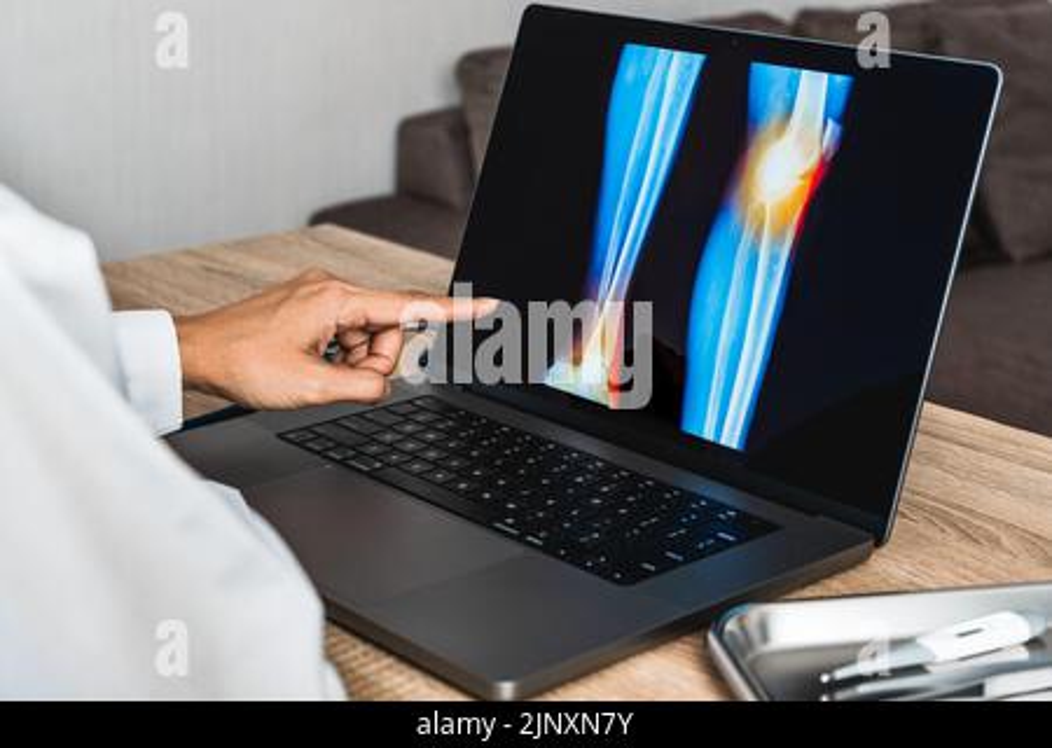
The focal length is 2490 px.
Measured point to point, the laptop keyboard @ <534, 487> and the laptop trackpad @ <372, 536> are 10cm apart.
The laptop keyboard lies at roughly 132cm from the camera.
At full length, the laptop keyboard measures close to 26cm.
